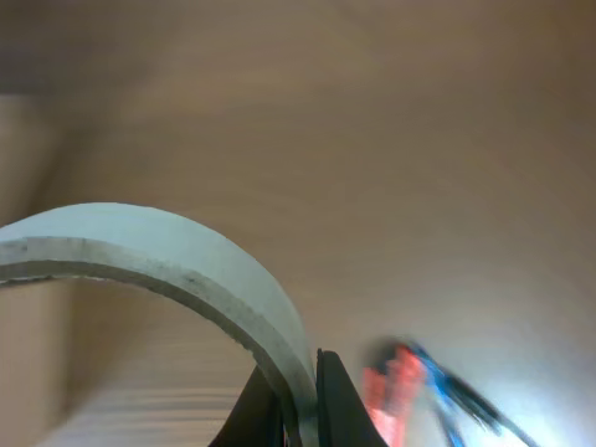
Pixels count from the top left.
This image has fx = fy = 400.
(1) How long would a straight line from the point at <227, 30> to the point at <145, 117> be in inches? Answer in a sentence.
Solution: Going straight from the point at <227, 30> to the point at <145, 117> covers 4.1 inches.
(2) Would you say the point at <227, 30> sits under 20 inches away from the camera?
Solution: Yes
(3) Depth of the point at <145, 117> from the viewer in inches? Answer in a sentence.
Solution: The point at <145, 117> is at a depth of 14.0 inches.
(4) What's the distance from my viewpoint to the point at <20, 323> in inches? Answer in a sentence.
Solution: The distance from the camera to the point at <20, 323> is 14.2 inches.
